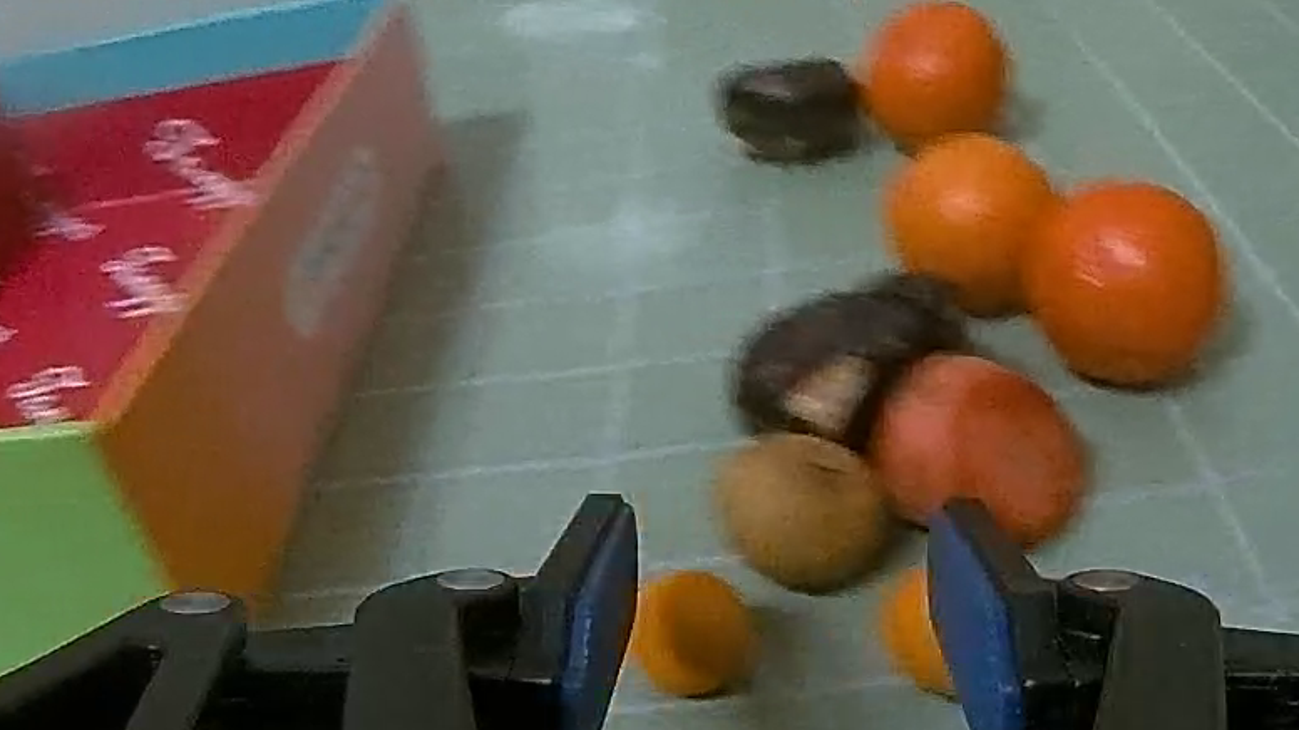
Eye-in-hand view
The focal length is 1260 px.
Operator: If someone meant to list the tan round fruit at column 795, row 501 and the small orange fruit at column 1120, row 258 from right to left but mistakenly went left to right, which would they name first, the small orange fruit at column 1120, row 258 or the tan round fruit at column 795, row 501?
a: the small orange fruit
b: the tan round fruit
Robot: b
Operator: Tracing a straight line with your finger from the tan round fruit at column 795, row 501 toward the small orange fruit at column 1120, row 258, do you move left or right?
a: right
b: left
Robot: a
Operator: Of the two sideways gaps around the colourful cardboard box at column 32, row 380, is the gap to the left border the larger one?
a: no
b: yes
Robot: a
